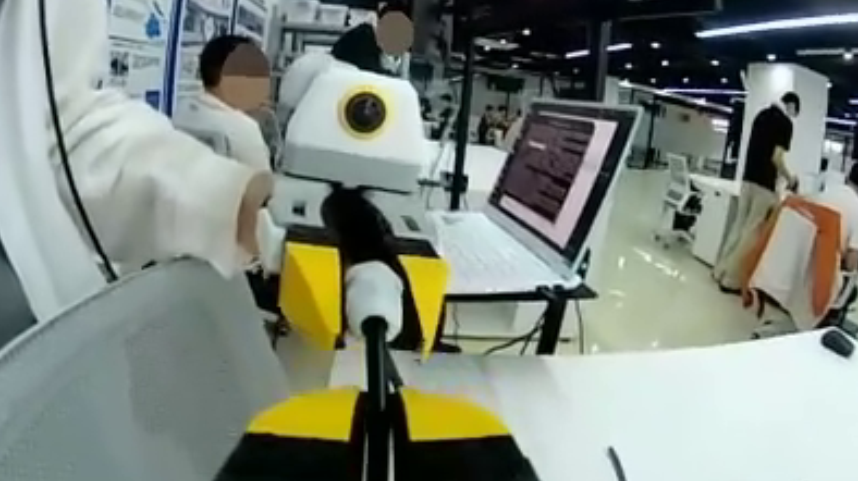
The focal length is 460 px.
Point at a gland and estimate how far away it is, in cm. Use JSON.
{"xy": [373, 299], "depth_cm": 15.7}
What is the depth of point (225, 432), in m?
0.310
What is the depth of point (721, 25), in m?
3.725
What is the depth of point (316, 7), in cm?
419.9
